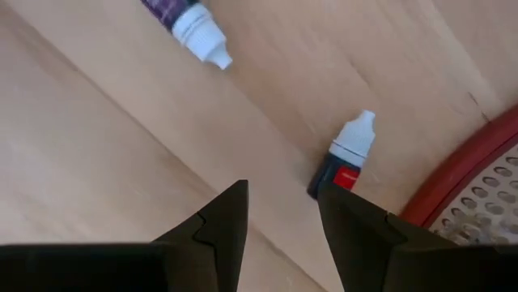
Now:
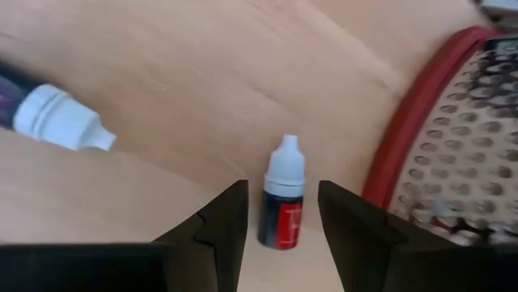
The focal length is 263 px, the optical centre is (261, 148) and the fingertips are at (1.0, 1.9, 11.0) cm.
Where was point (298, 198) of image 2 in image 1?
[357, 167]
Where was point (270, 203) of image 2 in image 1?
[331, 161]
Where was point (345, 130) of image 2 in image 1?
[420, 129]
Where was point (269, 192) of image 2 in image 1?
[332, 153]
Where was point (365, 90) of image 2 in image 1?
[453, 97]
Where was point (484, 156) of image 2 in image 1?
out of view
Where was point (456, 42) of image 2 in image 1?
out of view
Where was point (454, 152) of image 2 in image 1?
out of view
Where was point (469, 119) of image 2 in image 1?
out of view
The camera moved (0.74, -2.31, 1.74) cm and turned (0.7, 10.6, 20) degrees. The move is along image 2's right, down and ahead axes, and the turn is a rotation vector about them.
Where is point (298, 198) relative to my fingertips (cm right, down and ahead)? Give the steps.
Same point in image 1: (357, 167)
Lens distortion: small
Corrected for the turn = (357, 167) rotated by (-0.7, -10.6, -20) degrees = (307, 145)
Disparity in y = 145 - 198 = -53 px
Pixels from centre = 145 - 148 = -3 px
Depth = (focal length * move down - pixels from centre * move ahead) / disparity = (263 * (-2.31) - (-3) * 1.74) / (-53) = (-607.53 - (-5.22)) / (-53) = -602.31 / (-53) = 11.4 cm
Right of the camera = (x - centre x) * depth / focal length = (298 - 261) * 11.4 / 263 = 1.6 cm
Down from the camera = (y - centre y) * depth / focal length = (198 - 148) * 11.4 / 263 = 2.2 cm
From the fingertips = (right, down, depth) - fingertips = (1.6, 2.2, 11.4) - (1.0, 1.9, 11.0) = (0.6, 0.3, 0.4) cm
Is that point where the fingertips would close? yes
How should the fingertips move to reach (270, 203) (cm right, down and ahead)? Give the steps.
Same point in image 1: (331, 161)
Lens distortion: small
Corrected for the turn = (331, 161) rotated by (-0.7, -10.6, -20) degrees = (282, 148)
Disparity in y = 148 - 203 = -55 px
Pixels from centre = 148 - 148 = 0 px
Depth = (focal length * move down - pixels from centre * move ahead) / disparity = (263 * (-2.31) - 0 * 1.74) / (-55) = (-607.53 - 0) / (-55) = -607.53 / (-55) = 11.0 cm
Right of the camera = (x - centre x) * depth / focal length = (270 - 261) * 11.0 / 263 = 0.4 cm
Down from the camera = (y - centre y) * depth / focal length = (203 - 148) * 11.0 / 263 = 2.3 cm
From the fingertips = (right, down, depth) - fingertips = (0.4, 2.3, 11.0) - (1.0, 1.9, 11.0) = (-0.6, 0.4, 0.0) cm
Is that point where the fingertips would close? yes
